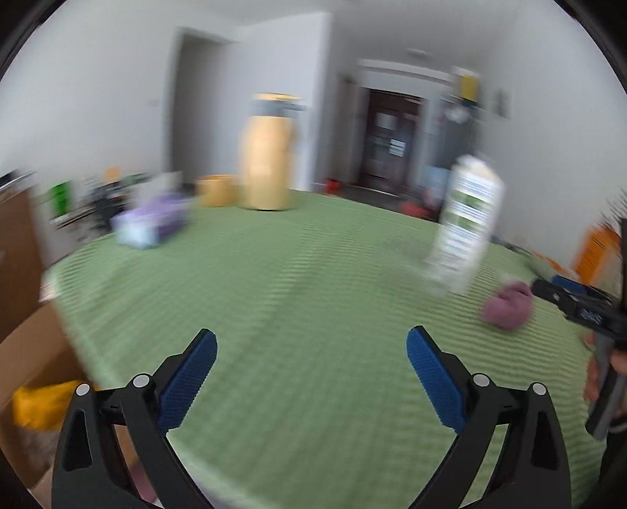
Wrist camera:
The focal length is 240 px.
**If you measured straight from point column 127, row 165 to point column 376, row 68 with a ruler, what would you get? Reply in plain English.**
Just about 4.56 meters.

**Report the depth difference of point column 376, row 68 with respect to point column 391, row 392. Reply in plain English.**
Approximately 3.28 meters.

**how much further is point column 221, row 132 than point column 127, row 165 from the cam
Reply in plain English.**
About 1.12 meters.

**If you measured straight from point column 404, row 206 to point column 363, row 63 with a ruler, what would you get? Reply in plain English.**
About 3.21 meters.

